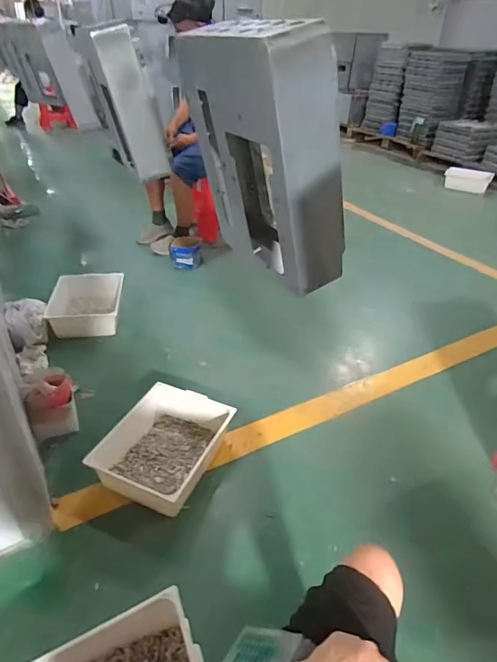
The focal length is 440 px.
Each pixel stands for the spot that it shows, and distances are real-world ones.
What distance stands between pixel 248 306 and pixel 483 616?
1.200 meters

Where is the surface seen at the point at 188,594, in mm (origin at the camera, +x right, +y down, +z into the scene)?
(-131, 574, 954)

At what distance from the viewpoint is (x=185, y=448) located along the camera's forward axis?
4.345 feet

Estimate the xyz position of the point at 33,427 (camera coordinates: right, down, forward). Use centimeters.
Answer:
(-63.6, 28.6, 129.6)

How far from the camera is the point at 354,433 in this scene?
1433mm

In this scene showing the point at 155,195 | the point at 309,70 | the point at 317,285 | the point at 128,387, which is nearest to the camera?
the point at 309,70

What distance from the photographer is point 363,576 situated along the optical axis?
574 millimetres

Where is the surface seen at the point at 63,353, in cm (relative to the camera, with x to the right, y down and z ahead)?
(-73.1, 8.7, 172.9)

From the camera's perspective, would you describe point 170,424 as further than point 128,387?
No

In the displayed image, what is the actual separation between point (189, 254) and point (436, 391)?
4.455 ft

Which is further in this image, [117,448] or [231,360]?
[231,360]

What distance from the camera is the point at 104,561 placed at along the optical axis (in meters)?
1.025

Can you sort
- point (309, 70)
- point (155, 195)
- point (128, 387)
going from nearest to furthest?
point (309, 70) → point (128, 387) → point (155, 195)

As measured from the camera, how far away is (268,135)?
27.72 inches

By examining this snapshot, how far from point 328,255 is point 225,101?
338 millimetres

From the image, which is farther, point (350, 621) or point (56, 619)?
point (56, 619)

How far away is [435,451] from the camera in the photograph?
136.3cm

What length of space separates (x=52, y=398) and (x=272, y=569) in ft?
2.560

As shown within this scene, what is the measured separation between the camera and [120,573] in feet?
3.303

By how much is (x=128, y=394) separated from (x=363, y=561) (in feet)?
3.577

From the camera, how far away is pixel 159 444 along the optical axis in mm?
1323

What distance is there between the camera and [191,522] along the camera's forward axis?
1122mm

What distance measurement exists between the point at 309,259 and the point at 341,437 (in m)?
0.785
